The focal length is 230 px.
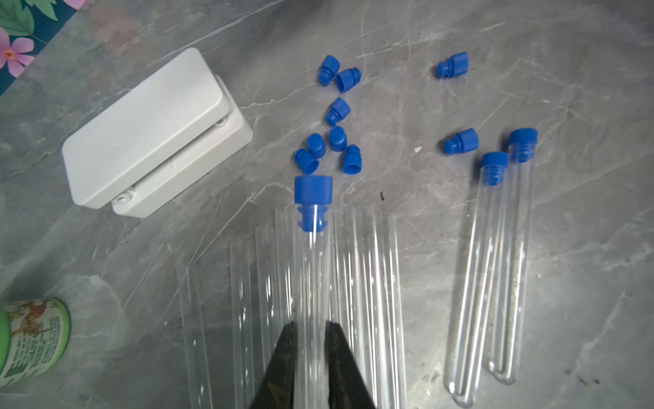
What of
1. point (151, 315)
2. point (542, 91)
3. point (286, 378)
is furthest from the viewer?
point (151, 315)

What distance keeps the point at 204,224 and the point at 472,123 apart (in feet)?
0.80

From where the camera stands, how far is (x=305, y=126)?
0.21m

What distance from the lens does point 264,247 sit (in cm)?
19.6

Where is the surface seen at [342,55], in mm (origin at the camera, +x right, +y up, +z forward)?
(24, 136, 221)

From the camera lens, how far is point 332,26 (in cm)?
23.1

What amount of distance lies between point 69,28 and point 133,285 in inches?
14.44

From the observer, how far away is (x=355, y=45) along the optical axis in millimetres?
221

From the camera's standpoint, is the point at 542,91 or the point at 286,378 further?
the point at 542,91

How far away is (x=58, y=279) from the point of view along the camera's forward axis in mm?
231

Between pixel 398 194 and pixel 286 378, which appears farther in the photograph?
pixel 398 194

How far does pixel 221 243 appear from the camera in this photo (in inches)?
8.04

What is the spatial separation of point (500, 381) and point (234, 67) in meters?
0.33

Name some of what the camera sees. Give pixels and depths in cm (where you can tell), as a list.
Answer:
- stoppers (336, 138): 18.6 cm
- grey marbled bench (583, 300): 14.8 cm
- tube (310, 270)

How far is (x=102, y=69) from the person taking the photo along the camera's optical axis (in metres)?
0.29

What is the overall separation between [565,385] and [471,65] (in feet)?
0.73

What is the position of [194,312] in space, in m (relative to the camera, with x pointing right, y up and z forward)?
(-0.105, -0.086, 0.196)

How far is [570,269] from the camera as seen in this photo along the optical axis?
15.2 cm
